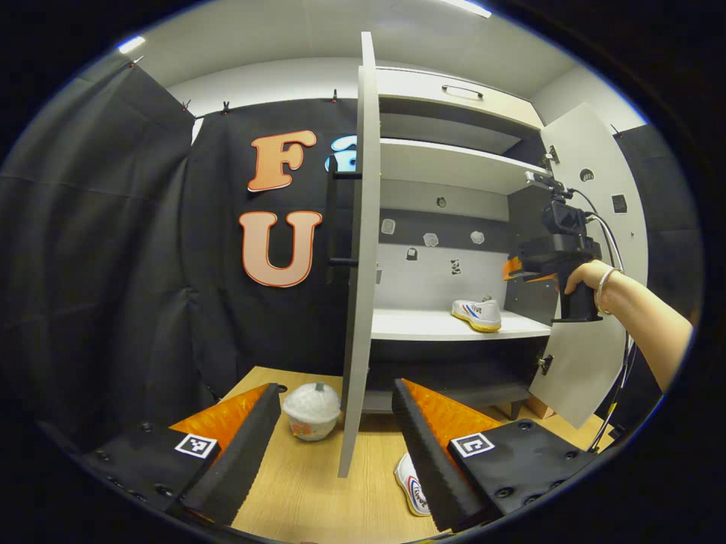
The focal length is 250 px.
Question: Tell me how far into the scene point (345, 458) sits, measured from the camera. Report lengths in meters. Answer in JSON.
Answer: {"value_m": 0.238}

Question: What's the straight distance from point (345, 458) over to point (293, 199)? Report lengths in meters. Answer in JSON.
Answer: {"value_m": 0.900}

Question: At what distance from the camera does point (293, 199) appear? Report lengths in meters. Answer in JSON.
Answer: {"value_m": 0.855}

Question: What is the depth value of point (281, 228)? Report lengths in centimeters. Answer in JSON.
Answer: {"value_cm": 85.5}

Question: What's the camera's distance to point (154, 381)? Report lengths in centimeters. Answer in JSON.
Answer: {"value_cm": 55.9}

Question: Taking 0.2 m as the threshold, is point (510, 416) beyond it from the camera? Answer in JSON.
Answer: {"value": true}

